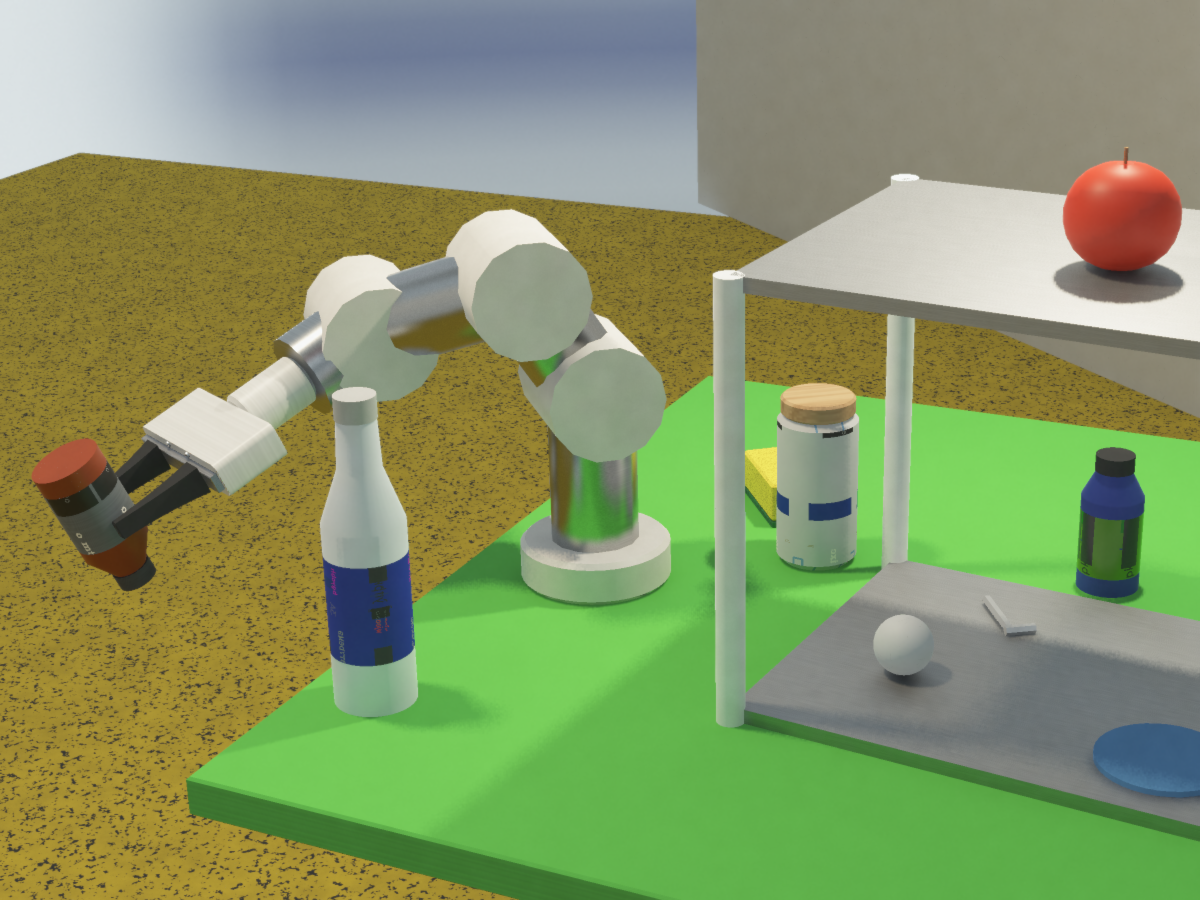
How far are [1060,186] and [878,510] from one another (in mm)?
3250

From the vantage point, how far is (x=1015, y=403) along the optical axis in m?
4.699

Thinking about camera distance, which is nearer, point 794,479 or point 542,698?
point 542,698

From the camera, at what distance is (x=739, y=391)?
1353 millimetres

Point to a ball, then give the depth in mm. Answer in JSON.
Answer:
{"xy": [903, 644], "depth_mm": 1458}

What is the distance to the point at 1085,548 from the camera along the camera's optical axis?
5.297ft

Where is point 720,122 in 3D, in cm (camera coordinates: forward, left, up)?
(621.3, -36.0, 97.8)

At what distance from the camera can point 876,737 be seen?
1400 millimetres

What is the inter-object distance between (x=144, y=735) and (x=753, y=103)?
325.4 centimetres

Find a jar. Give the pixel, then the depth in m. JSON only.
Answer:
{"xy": [817, 476], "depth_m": 1.641}

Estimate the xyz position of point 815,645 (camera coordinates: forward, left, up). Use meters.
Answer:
(1.530, -0.158, -0.144)

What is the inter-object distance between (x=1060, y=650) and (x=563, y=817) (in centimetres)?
40.9

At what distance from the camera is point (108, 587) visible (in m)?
3.904

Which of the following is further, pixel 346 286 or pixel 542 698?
pixel 346 286

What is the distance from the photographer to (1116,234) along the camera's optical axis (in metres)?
1.282

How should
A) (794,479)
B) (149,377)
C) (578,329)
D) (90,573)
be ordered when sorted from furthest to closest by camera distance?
(149,377), (90,573), (794,479), (578,329)

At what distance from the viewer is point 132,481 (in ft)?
5.203

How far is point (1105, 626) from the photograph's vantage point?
1.546 meters

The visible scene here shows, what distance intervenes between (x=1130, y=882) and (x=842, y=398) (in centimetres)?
51.0
